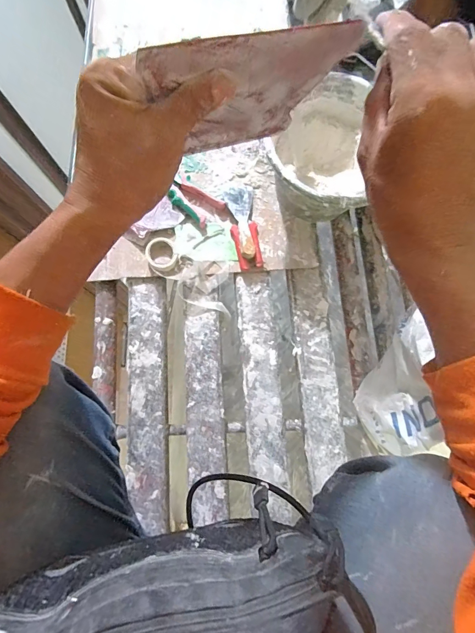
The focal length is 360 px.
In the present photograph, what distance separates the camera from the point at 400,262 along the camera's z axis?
0.798 ft

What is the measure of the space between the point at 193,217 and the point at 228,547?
1.946 ft

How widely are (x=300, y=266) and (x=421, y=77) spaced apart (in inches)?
19.70

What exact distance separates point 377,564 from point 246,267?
20.41 inches

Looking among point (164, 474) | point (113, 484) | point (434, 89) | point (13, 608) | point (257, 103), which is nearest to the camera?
point (434, 89)

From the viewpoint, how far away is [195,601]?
20.4cm

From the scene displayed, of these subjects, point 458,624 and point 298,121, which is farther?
point 298,121

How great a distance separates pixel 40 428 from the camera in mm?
286

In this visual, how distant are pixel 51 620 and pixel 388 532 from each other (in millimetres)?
228

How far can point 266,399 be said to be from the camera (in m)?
0.641

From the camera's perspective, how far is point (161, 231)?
719 millimetres

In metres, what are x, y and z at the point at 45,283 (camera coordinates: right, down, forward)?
(-0.124, -0.021, 0.233)

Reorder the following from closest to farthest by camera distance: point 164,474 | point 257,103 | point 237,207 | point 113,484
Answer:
point 257,103 < point 113,484 < point 164,474 < point 237,207

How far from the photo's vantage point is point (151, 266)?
69.2 centimetres

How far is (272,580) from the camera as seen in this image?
21.1 centimetres

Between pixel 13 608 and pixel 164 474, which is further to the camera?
pixel 164 474

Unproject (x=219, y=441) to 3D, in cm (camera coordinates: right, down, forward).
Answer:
(-3.1, 21.8, 62.7)

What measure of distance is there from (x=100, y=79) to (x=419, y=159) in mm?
189

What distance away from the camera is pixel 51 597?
226mm

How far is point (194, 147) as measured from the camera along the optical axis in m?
0.311

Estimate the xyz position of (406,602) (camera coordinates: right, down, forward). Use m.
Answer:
(0.115, 0.196, 0.246)

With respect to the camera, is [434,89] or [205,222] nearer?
[434,89]

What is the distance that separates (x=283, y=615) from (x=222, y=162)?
0.749m
